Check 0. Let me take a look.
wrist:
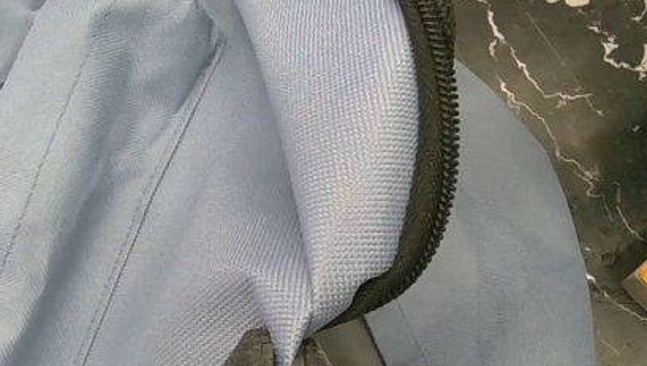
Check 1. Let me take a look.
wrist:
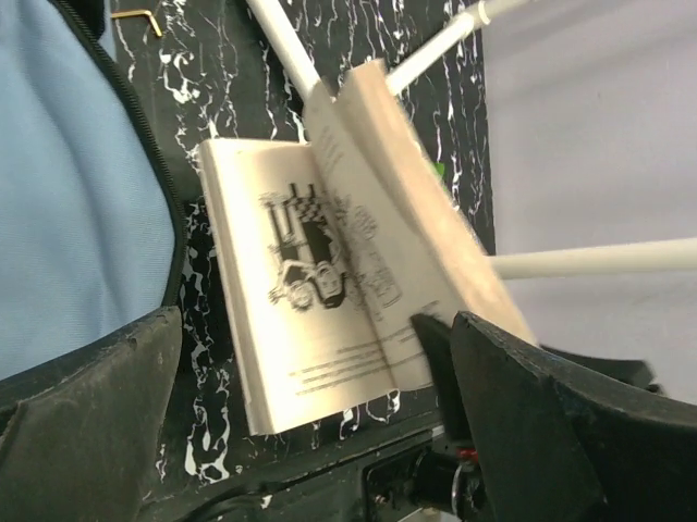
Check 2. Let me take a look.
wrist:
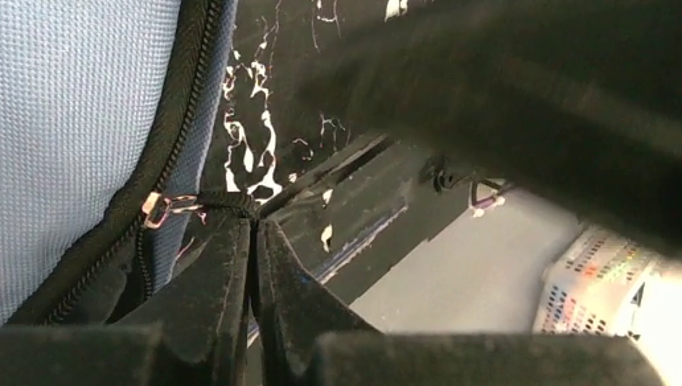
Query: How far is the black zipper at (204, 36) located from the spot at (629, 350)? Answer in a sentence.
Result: The distance from the black zipper at (204, 36) to the spot at (629, 350) is 9.6 inches.
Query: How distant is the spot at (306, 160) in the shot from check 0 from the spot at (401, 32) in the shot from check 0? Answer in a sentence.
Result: Measured in 3D, the distance from the spot at (401, 32) in the shot from check 0 to the spot at (306, 160) in the shot from check 0 is 1.3 inches.
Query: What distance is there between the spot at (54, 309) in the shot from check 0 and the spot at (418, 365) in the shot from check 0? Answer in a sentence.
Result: The direct distance between the spot at (54, 309) in the shot from check 0 and the spot at (418, 365) in the shot from check 0 works out to 5.2 inches.
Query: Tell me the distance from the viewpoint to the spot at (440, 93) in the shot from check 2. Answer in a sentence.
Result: The distance between the lens and the spot at (440, 93) in the shot from check 2 is 4.1 inches.
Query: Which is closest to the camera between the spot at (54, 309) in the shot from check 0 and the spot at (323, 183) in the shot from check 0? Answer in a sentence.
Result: Measured from the camera, the closer of the spot at (54, 309) in the shot from check 0 and the spot at (323, 183) in the shot from check 0 is the spot at (323, 183) in the shot from check 0.
